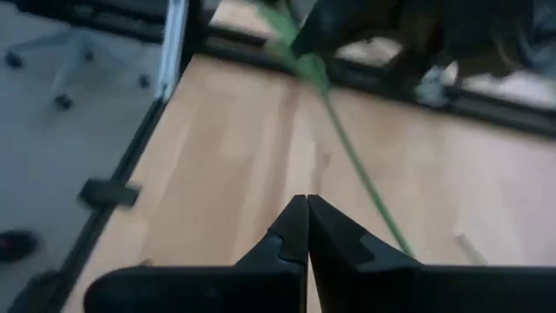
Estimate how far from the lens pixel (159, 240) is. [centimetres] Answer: Somewhere near 29.0 centimetres.
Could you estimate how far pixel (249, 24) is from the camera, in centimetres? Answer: Its depth is about 50.0 centimetres.
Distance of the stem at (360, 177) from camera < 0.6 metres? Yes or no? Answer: Yes.
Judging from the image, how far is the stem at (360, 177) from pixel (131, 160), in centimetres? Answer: ~29.4 centimetres
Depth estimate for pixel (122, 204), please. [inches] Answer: 11.8 inches or so.
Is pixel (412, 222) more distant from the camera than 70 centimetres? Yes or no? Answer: No.
